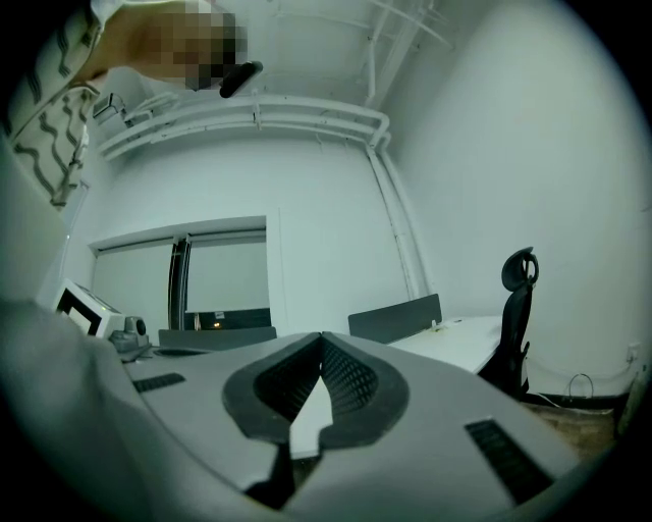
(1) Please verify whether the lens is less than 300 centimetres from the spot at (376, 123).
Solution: Yep.
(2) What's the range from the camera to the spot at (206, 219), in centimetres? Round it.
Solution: Approximately 100 centimetres.
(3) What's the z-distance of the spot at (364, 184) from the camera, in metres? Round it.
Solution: Roughly 1.43 metres from the viewpoint.
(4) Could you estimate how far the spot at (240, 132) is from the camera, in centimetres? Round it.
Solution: 132 centimetres from the camera.
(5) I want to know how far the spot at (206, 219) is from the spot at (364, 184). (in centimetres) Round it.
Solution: roughly 145 centimetres
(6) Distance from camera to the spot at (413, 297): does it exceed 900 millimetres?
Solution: Yep.
